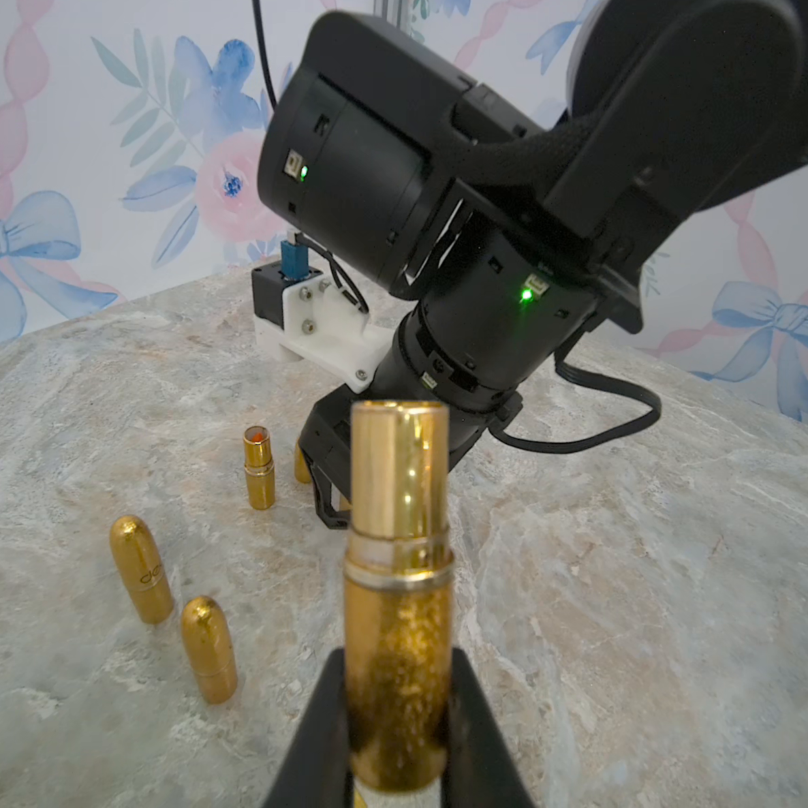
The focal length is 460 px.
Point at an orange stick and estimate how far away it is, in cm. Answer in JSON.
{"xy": [257, 467], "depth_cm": 29.9}
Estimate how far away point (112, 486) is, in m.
0.325
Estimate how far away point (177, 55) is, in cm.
45.8
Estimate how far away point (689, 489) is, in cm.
38.6
